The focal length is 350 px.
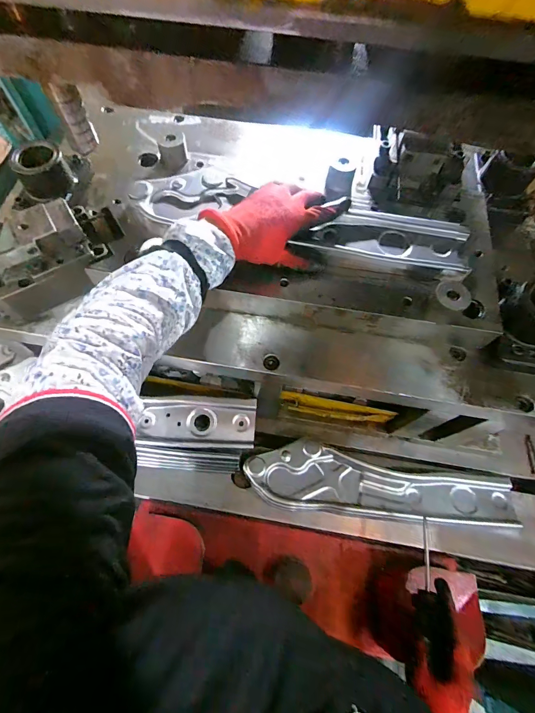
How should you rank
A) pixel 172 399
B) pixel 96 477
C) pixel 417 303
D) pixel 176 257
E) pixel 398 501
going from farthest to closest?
pixel 398 501, pixel 172 399, pixel 417 303, pixel 176 257, pixel 96 477

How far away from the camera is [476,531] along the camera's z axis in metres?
0.639

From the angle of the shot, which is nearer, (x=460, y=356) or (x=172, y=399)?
(x=460, y=356)

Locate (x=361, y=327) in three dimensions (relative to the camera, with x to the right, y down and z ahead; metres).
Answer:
(0.127, -0.040, 0.480)

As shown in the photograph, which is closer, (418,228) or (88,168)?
(418,228)

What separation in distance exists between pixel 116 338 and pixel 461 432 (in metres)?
0.580

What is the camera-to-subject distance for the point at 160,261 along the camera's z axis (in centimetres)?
32.8

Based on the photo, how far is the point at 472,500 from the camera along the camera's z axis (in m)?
0.604

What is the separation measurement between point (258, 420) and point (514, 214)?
0.560 meters

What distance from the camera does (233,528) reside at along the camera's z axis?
63.0 centimetres

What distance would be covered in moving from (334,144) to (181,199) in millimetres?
267

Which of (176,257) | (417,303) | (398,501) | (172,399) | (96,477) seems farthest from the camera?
(398,501)

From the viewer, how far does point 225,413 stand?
54.8 cm

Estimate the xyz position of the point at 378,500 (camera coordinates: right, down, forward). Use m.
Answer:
(0.184, 0.240, 0.597)

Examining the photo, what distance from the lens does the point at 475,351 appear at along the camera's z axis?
476 millimetres

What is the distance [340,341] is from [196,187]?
0.314m

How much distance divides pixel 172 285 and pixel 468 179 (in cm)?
59.2

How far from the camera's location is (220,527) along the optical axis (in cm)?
63.2

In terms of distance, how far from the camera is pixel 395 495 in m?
0.601

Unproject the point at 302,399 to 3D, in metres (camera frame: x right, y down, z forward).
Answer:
(0.061, 0.074, 0.618)

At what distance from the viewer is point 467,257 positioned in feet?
1.541

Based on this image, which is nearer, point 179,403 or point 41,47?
point 41,47

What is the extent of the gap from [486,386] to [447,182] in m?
0.300
